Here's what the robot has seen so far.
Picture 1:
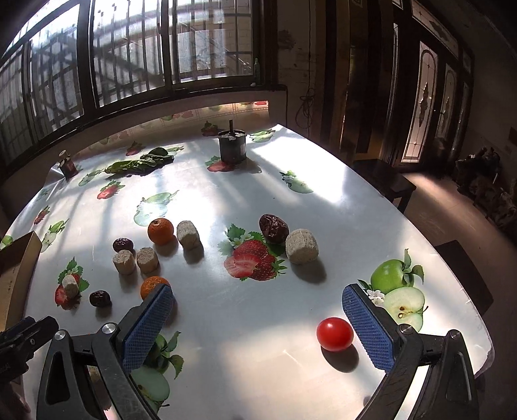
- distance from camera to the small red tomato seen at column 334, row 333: 12.5 centimetres
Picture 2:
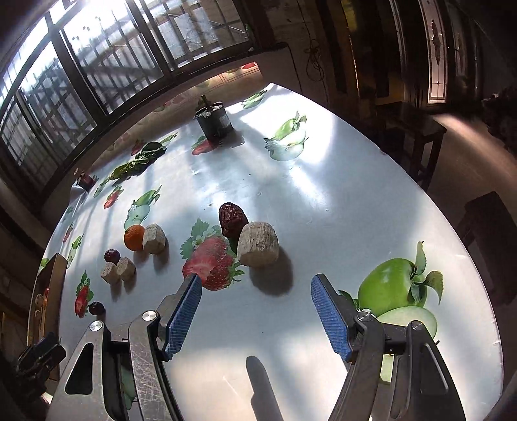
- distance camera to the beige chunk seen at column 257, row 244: 14.6 centimetres
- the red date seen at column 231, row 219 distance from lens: 17.8 centimetres
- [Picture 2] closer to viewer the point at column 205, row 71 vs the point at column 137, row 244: The point at column 137, row 244
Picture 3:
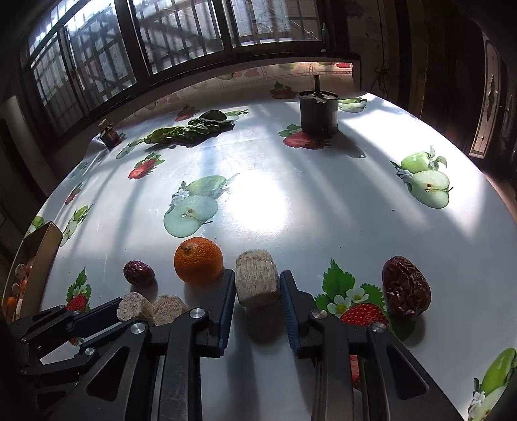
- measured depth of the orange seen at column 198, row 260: 12.5 centimetres
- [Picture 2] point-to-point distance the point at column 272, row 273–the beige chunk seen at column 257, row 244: 3.2 centimetres
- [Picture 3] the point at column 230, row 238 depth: 16.3 centimetres
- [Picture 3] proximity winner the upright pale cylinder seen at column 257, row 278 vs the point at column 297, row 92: The upright pale cylinder seen at column 257, row 278
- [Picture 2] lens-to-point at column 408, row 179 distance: 11.6 centimetres
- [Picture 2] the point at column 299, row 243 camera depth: 16.8 centimetres
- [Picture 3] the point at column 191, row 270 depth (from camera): 12.5 centimetres
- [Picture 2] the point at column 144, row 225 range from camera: 26.4 centimetres
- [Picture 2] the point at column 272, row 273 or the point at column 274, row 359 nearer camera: The point at column 274, row 359
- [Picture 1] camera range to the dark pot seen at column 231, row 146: 40.6 centimetres
